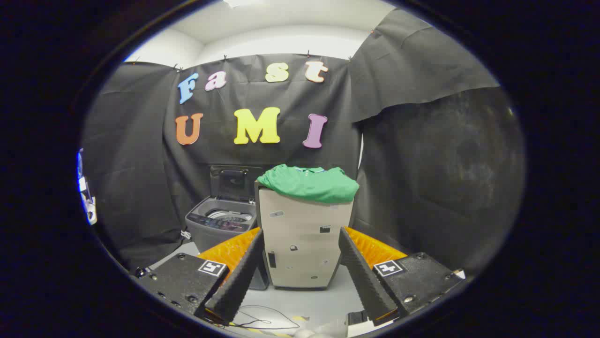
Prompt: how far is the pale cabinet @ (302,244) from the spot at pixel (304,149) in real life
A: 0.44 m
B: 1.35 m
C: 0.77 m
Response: C

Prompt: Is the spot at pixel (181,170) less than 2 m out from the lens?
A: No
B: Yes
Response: B

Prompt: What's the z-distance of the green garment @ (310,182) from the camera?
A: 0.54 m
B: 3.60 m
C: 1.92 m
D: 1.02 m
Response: A

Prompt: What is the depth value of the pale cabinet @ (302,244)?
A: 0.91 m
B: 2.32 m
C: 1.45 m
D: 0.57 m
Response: D

